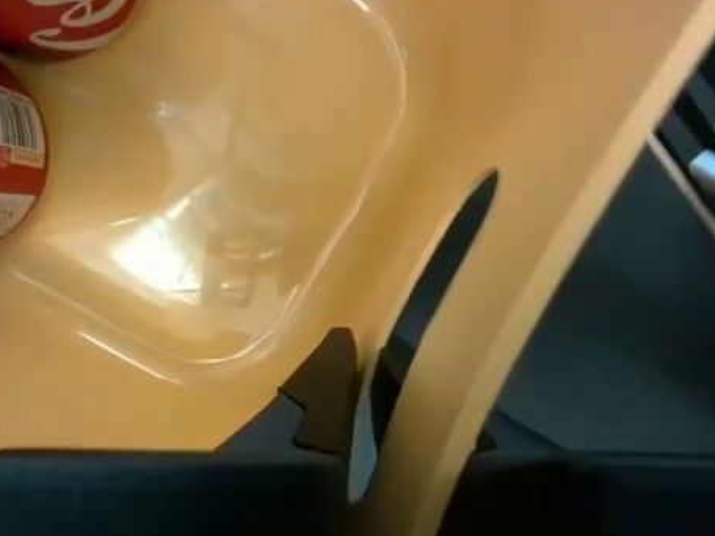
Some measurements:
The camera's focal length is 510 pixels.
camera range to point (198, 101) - 16.2 cm
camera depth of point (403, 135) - 16.3 cm
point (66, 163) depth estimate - 16.3 cm
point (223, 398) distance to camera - 16.9 cm
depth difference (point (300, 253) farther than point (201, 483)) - 13.6 cm
